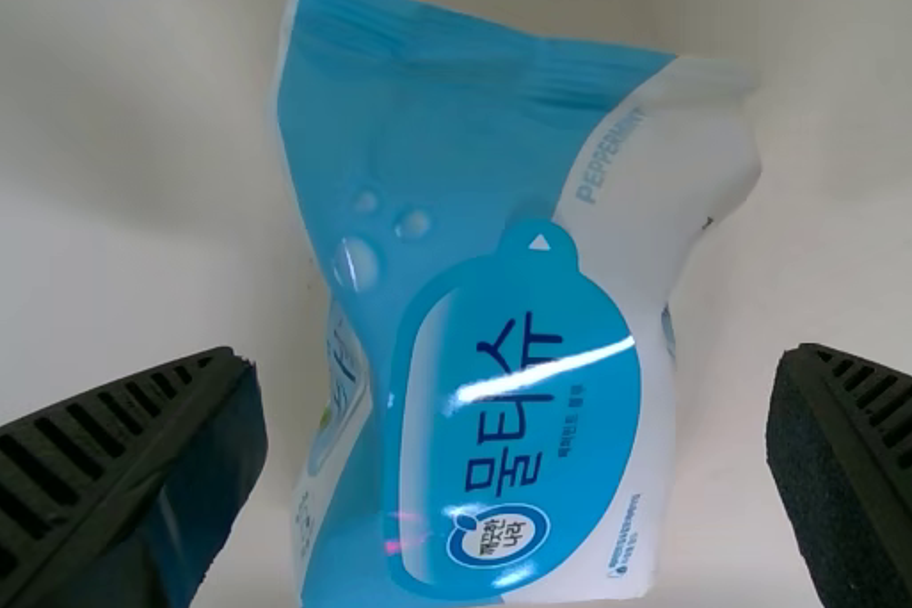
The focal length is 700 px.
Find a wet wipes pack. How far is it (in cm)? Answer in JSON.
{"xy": [509, 191], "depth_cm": 10.3}
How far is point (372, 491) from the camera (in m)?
0.115
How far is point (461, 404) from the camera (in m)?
0.106
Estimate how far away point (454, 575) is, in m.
0.119
